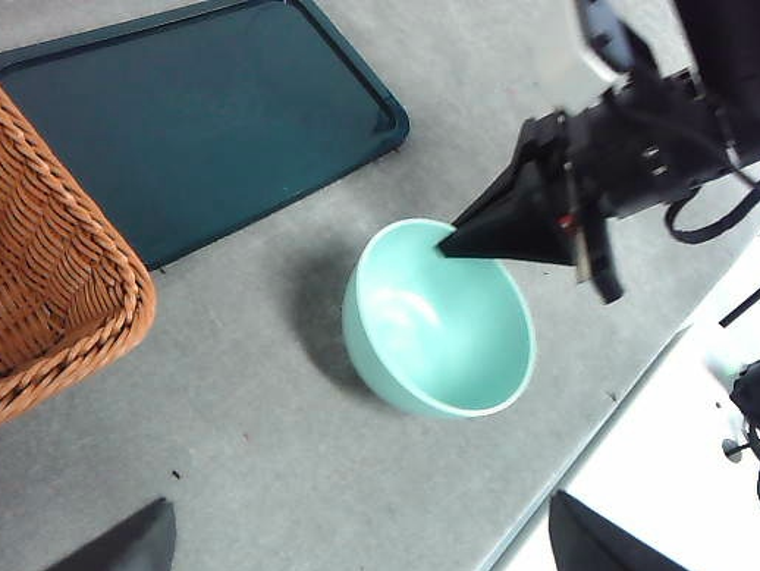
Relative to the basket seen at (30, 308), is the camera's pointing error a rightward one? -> yes
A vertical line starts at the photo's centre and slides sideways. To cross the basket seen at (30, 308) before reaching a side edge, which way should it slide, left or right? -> left
